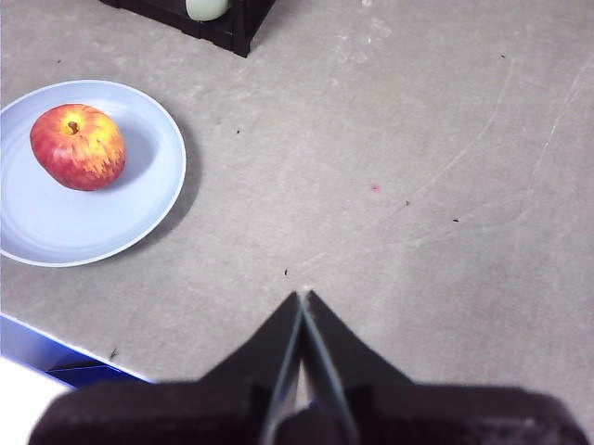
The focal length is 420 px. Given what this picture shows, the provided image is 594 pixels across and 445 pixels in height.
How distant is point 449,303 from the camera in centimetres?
39.8

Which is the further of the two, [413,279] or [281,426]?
[413,279]

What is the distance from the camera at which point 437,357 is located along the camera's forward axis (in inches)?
14.89

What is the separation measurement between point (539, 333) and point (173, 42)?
1.626 feet

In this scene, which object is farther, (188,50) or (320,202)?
(188,50)

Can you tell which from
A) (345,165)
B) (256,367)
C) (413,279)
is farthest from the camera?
(345,165)

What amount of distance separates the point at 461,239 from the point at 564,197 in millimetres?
133

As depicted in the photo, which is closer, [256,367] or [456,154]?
[256,367]

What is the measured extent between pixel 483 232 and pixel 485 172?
0.234 ft

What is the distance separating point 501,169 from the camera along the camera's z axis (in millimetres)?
461

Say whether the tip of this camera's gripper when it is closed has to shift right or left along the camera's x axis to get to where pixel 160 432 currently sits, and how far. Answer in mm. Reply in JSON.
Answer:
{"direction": "left", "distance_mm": 18}

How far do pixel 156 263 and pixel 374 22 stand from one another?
392 mm

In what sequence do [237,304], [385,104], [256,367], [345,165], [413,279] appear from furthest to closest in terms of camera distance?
[385,104] > [345,165] > [413,279] > [237,304] > [256,367]

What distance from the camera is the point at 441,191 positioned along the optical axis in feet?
1.456

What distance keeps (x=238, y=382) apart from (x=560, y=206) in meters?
0.484

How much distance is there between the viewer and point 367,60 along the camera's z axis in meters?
0.504

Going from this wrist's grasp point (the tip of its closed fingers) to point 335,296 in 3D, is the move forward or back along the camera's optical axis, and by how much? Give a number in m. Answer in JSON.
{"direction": "forward", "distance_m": 0.258}

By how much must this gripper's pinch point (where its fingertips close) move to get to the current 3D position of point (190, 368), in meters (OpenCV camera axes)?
(-0.096, 0.099, 0.222)

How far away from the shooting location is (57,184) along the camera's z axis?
0.407 m

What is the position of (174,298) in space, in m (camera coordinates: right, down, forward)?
(-0.117, 0.070, 0.376)

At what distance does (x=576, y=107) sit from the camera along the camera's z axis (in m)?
0.505

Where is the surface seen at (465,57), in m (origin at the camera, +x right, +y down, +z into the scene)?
(0.198, -0.202, 0.519)

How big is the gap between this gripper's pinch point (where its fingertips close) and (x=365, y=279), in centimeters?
27.4

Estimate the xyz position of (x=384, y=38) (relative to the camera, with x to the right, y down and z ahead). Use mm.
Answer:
(99, -227, 520)

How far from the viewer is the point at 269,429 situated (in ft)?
0.241

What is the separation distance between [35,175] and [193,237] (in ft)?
0.545

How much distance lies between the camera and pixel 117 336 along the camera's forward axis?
0.360 meters
